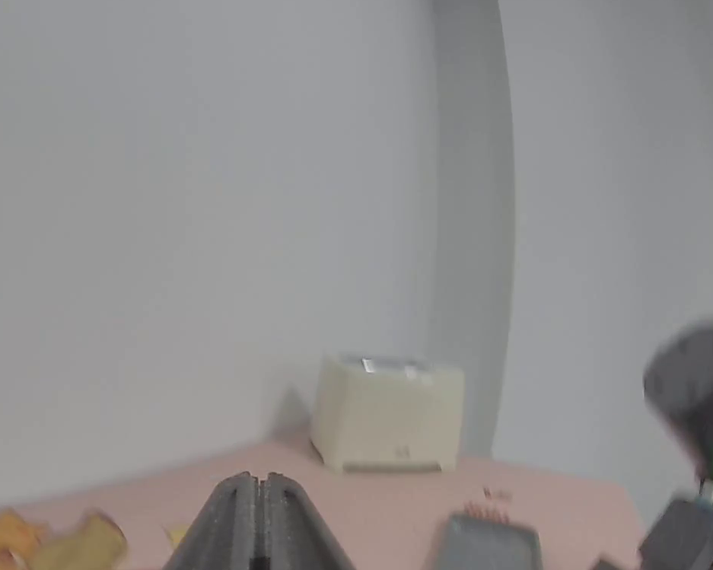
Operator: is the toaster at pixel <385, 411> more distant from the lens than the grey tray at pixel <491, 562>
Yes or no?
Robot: yes
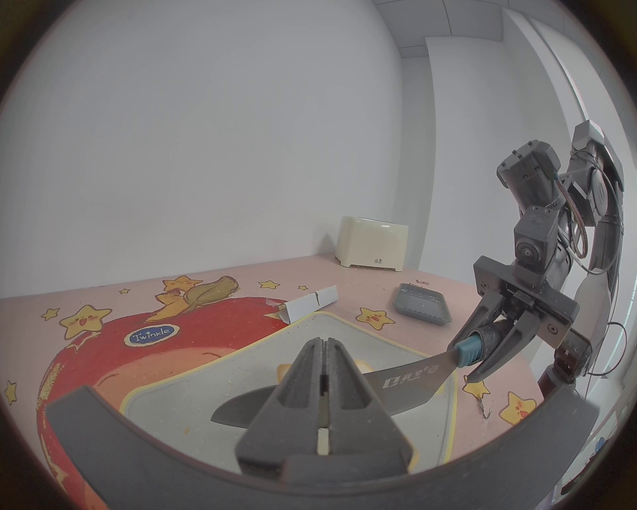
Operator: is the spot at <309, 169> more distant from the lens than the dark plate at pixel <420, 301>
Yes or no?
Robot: yes
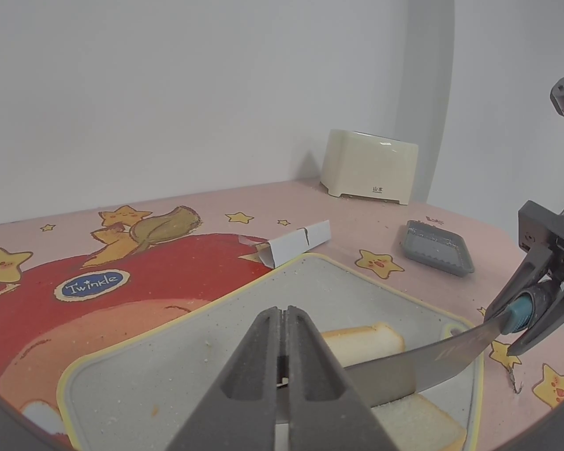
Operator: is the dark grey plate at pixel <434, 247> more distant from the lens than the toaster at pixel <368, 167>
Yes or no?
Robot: no
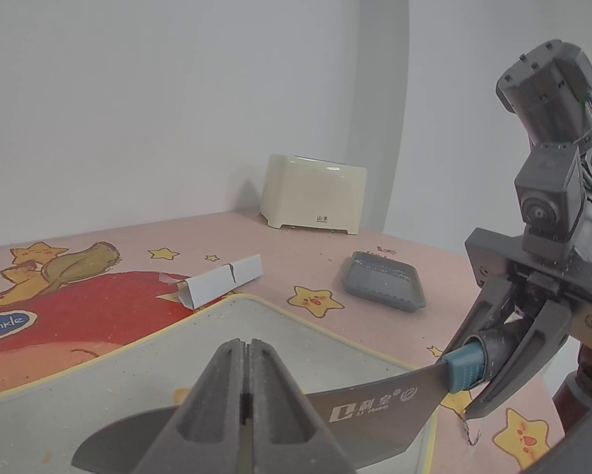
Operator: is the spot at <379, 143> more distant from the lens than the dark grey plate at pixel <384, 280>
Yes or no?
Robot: yes
